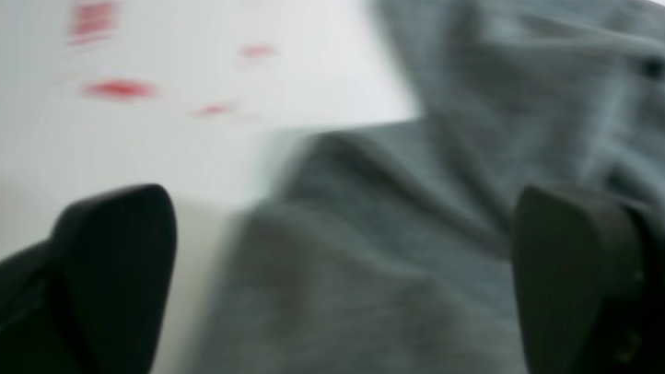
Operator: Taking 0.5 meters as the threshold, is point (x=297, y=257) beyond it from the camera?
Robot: no
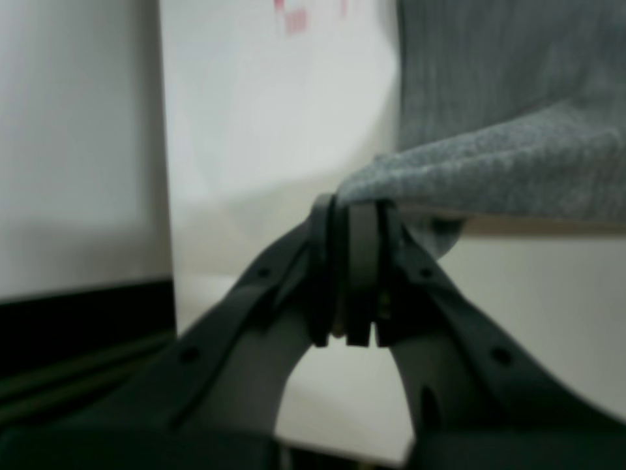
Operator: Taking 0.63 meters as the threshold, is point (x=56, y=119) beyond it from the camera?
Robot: no
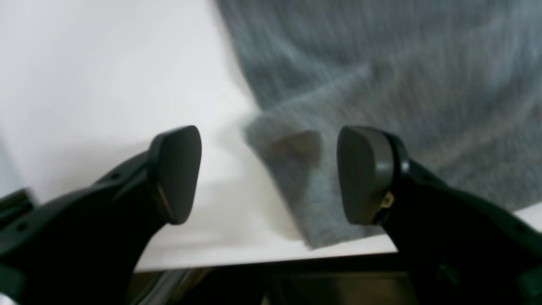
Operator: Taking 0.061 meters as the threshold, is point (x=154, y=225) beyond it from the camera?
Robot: yes
